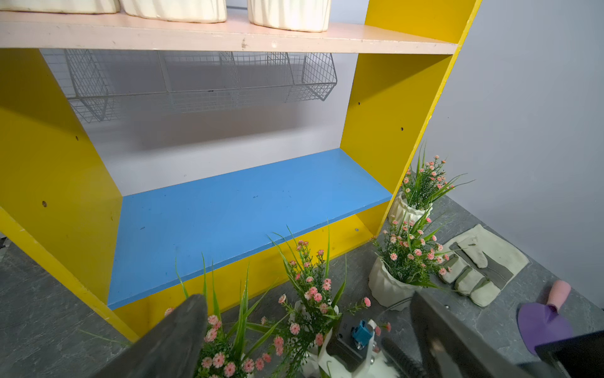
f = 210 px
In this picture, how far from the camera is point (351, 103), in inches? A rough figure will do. 20 in
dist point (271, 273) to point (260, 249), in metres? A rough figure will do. 0.14 m
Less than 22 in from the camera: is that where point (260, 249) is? yep
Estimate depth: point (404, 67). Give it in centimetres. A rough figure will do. 37 cm
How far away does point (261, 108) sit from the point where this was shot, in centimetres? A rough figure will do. 61 cm
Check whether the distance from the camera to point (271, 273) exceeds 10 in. yep
